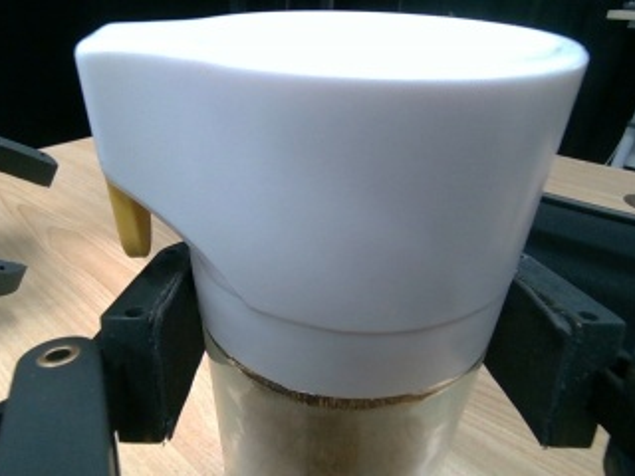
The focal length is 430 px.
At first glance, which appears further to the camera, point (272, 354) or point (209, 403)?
point (209, 403)

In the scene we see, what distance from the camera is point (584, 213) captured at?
0.326 meters

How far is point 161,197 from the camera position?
61 millimetres

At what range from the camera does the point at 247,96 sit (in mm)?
46

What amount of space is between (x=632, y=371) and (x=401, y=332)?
35 millimetres

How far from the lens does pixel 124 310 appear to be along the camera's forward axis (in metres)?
0.068

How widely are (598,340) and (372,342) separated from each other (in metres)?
0.036

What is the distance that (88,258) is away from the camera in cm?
29.6

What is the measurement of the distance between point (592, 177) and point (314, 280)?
0.504 m

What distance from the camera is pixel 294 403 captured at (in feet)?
0.232

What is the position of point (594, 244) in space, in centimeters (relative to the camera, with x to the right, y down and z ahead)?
(18.0, 0.5, 28.7)

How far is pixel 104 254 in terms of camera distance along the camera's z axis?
11.81 inches

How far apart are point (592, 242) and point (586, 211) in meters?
0.050

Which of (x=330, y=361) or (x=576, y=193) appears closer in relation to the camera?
(x=330, y=361)

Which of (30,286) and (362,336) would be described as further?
(30,286)

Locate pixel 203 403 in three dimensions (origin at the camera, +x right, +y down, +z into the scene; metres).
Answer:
(-0.053, 0.077, 0.197)

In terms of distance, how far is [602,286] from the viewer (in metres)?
0.248

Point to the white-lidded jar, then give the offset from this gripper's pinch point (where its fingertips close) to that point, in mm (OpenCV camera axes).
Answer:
(332, 246), offset (-3, -5, -59)
